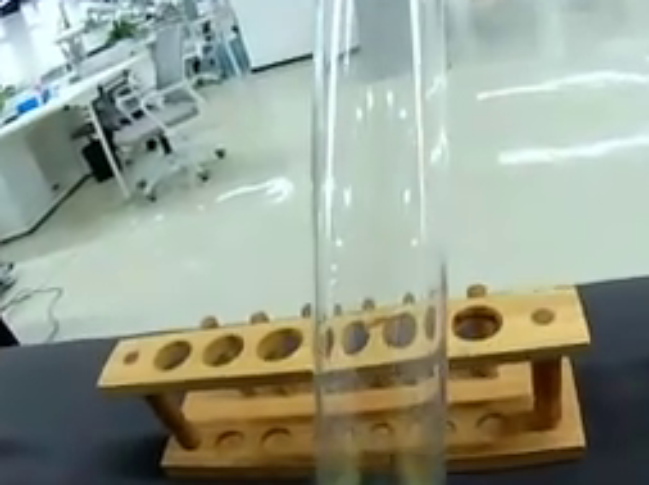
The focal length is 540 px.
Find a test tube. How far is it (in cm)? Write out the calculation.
Position in the image: (383, 229)
Edges: (316, 298), (445, 298)
Span in the image = 445 − 316 = 129 px
Physical span ≈ 2.0 cm
Depth = focal length × physical span ÷ span in the image = 540 × 2.0 ÷ 129 = 8.4 cm
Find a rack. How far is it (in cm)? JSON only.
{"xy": [283, 345], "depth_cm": 25.2}
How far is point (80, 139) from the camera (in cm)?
335.7
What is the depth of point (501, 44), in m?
3.765
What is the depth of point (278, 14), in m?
4.318
